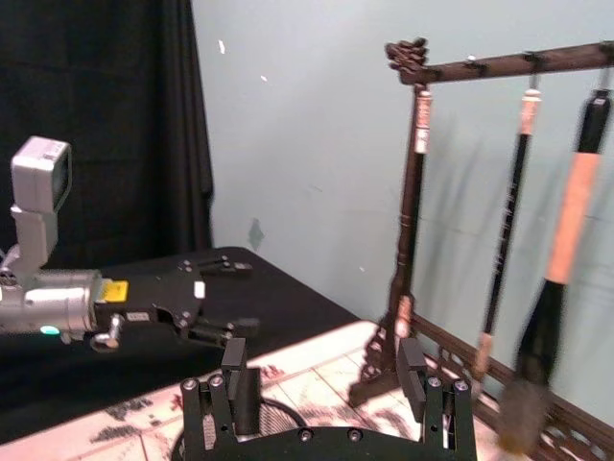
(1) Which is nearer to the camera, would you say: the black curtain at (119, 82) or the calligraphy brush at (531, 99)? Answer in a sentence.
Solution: The black curtain at (119, 82) and the calligraphy brush at (531, 99) differ in depth, and the closer of them is the calligraphy brush.
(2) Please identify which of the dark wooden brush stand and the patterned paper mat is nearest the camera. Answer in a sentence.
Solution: Depth-wise, of the dark wooden brush stand and the patterned paper mat, the nearer is the dark wooden brush stand.
